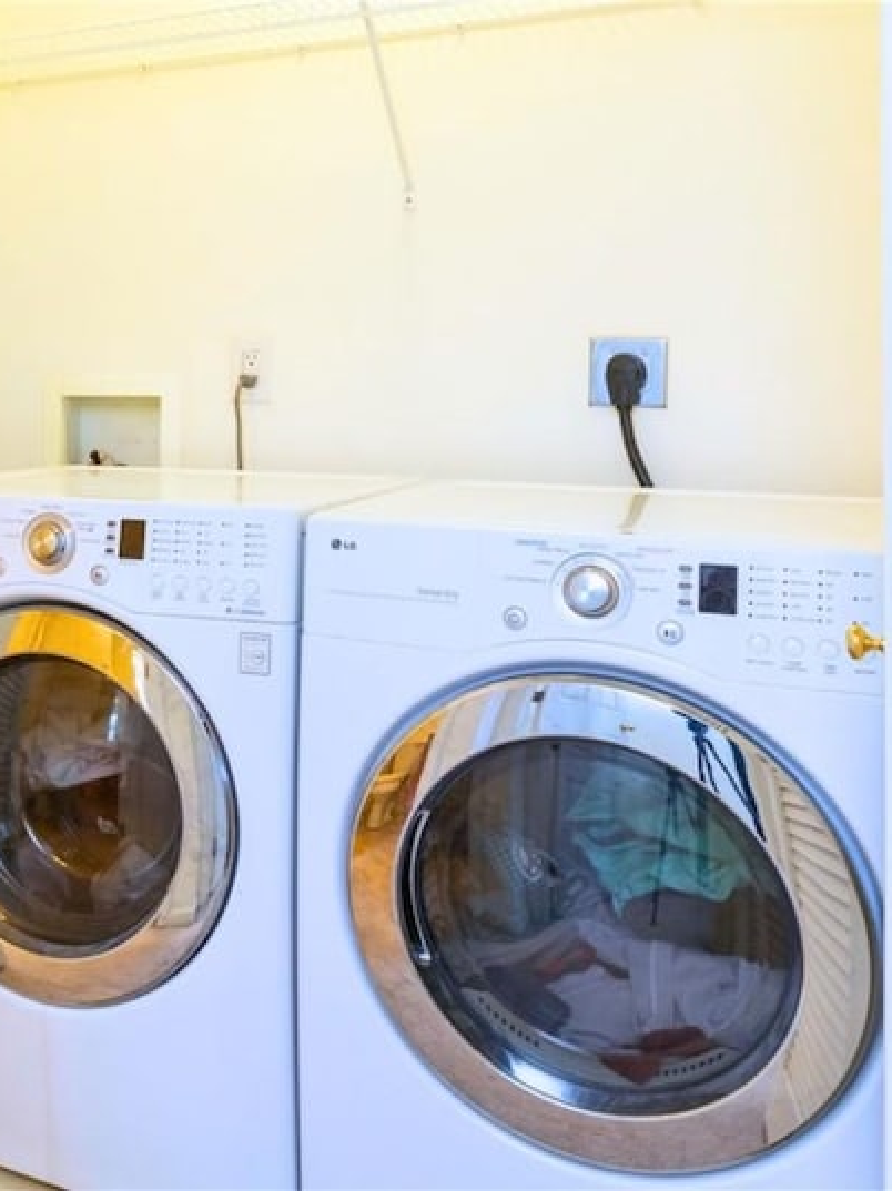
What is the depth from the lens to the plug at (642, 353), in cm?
174.0
